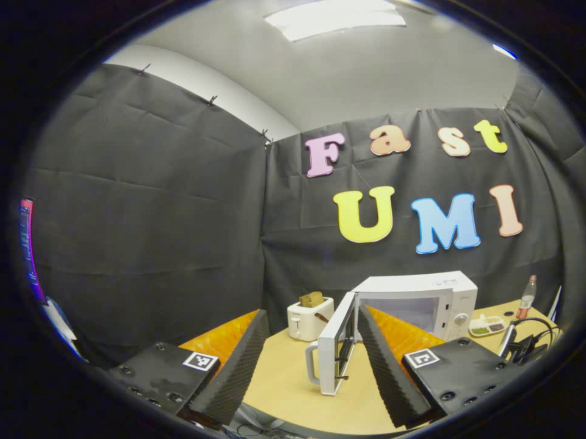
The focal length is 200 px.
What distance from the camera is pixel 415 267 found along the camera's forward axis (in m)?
0.804

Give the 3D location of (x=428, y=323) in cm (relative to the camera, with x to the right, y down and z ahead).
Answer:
(46.5, 41.7, 46.8)

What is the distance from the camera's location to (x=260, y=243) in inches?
49.37

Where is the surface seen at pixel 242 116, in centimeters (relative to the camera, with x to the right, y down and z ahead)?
(-66.0, -146.3, 207.4)

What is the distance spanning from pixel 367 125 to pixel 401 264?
1050mm

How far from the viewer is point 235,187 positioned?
3.848 feet

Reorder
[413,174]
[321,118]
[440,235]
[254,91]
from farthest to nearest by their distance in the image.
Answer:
[321,118] → [254,91] → [413,174] → [440,235]

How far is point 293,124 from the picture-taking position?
3035 millimetres

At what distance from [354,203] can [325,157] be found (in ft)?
1.480

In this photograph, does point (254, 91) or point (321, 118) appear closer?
point (254, 91)

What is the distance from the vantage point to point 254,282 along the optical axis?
1127 mm

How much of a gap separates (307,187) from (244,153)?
538mm

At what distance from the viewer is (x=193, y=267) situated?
83.9 centimetres

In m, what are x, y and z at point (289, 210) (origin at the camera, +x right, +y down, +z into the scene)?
(-0.022, -0.064, 1.239)

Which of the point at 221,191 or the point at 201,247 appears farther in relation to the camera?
the point at 221,191

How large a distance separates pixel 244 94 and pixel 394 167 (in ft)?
7.915

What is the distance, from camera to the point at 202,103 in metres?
1.000

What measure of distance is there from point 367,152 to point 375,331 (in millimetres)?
1208

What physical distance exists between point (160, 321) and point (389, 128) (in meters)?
1.759

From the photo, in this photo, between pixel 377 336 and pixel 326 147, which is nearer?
pixel 377 336

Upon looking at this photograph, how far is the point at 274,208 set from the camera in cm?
129.5

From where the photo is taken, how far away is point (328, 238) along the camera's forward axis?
1.071 metres

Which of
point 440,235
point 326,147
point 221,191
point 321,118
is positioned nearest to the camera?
point 440,235
